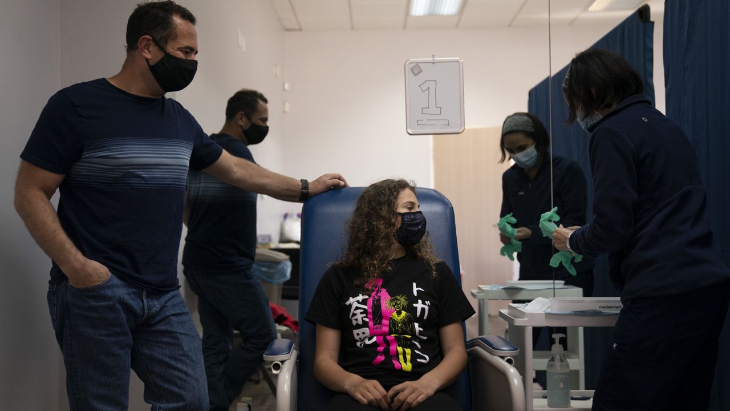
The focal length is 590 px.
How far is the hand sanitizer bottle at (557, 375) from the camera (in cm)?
184.4
